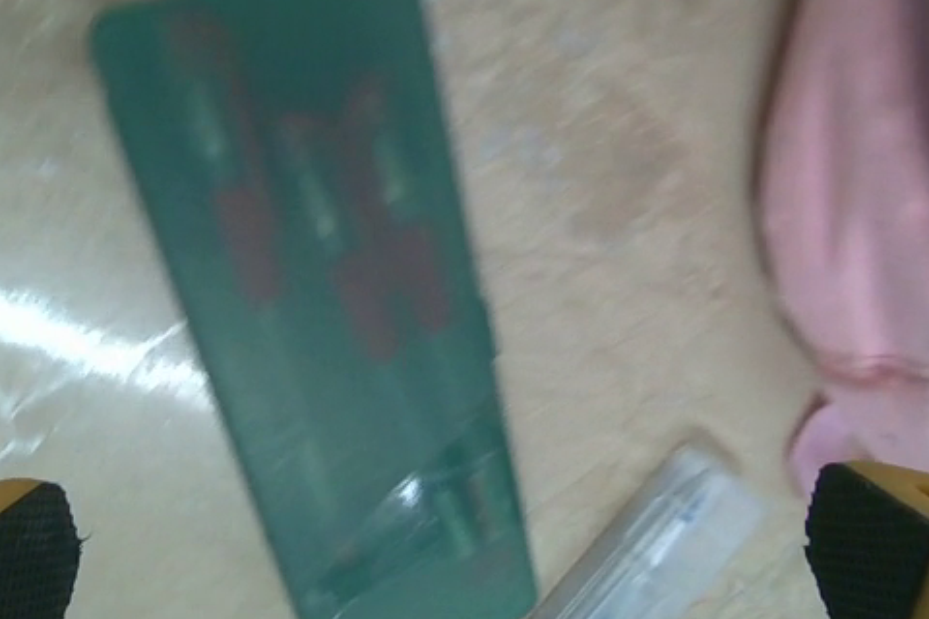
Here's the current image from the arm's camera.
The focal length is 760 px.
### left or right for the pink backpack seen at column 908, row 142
right

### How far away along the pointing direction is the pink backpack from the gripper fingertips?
0.135 m

